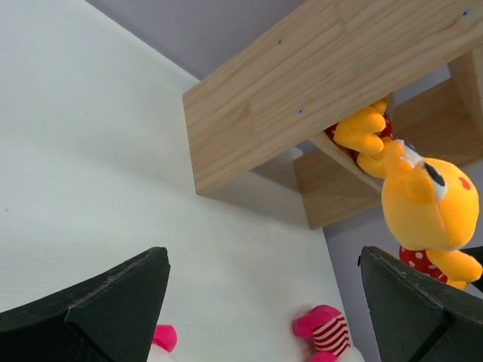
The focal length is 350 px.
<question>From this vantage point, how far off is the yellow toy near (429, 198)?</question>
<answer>333 mm</answer>
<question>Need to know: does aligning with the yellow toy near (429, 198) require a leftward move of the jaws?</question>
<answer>no</answer>
